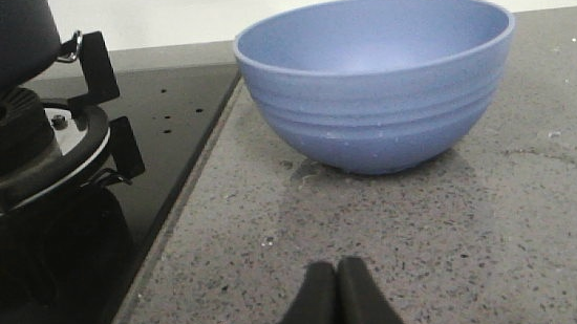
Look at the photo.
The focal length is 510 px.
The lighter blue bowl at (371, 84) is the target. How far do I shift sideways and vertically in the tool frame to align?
Go 0.015 meters to the right and 0.024 meters up.
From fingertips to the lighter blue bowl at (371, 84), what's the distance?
0.120 meters away.
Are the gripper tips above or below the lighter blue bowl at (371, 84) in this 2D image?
In the 2D image, the gripper tips are below the lighter blue bowl at (371, 84).
